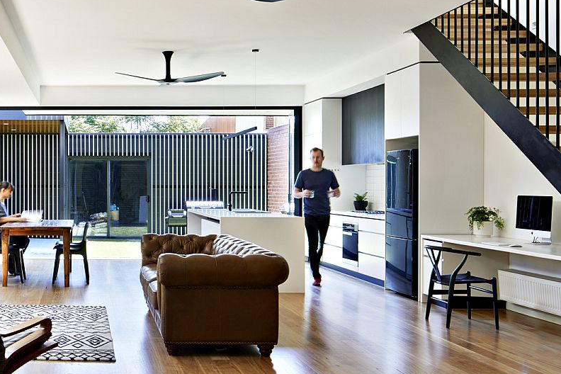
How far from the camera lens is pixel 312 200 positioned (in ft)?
26.9

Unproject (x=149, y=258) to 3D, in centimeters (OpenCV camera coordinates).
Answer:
(-129, 71, 645)

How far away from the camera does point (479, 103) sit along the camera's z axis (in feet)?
19.4

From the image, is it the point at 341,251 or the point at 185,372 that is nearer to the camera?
the point at 185,372

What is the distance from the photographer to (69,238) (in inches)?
296

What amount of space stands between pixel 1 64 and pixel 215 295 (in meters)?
3.93

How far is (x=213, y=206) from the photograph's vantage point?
997 cm

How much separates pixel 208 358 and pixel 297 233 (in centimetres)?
305

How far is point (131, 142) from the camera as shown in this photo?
525 inches

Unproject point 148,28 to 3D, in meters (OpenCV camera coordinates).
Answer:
(-1.34, -1.61, 6.66)

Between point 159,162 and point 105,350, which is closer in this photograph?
point 105,350

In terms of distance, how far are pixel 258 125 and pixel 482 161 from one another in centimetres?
679

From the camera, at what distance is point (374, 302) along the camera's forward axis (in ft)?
23.1

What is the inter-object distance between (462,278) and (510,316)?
63cm

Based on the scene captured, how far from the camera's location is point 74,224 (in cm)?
830

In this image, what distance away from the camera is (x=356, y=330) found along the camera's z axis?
223 inches

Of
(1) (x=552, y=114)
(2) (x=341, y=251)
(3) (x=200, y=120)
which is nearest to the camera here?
(1) (x=552, y=114)

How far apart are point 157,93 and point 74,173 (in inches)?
144

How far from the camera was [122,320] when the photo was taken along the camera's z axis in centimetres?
568

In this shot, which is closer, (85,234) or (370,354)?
(370,354)

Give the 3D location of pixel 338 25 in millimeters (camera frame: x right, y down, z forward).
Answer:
(557, -1606, 6804)

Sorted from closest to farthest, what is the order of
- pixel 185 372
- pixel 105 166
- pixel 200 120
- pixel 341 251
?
1. pixel 185 372
2. pixel 341 251
3. pixel 105 166
4. pixel 200 120

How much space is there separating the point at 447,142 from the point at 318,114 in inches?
123
